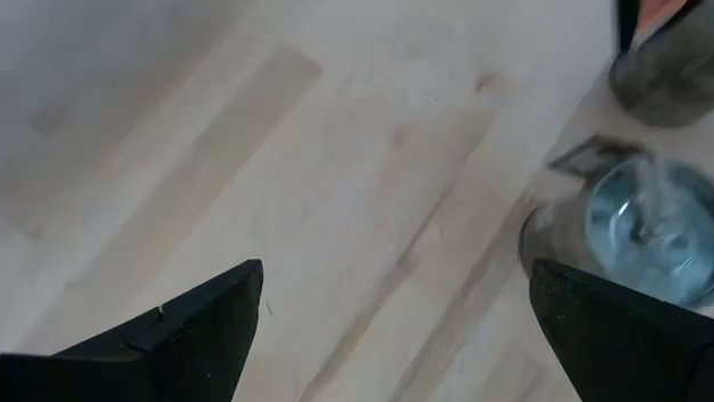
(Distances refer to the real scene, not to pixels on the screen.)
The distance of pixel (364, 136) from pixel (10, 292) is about 12 in.
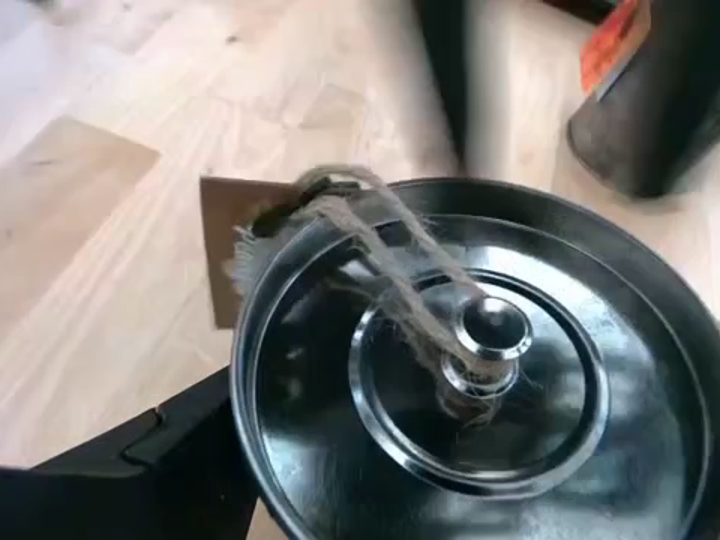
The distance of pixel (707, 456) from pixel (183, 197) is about 8 in.
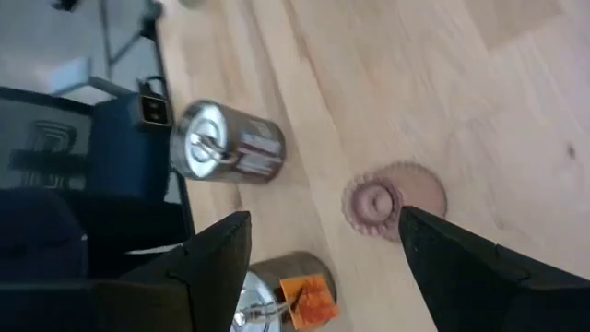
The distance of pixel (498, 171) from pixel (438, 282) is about 7 in.
